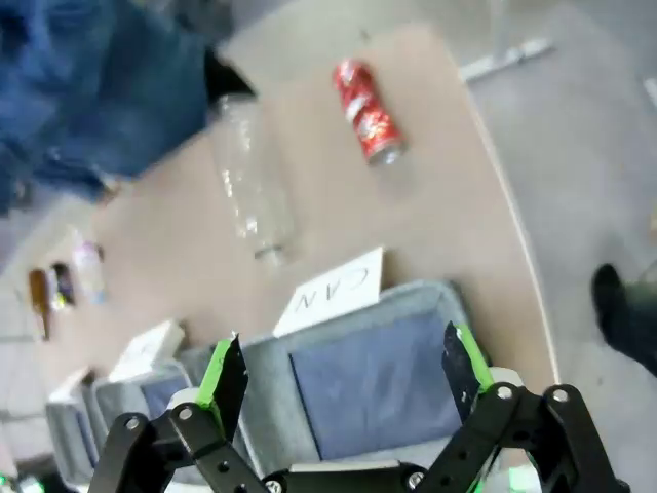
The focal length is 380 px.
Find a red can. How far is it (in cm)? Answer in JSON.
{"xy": [366, 112], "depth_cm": 43.3}
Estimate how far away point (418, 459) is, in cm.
40.7
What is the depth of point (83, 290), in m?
0.729
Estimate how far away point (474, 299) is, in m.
0.418
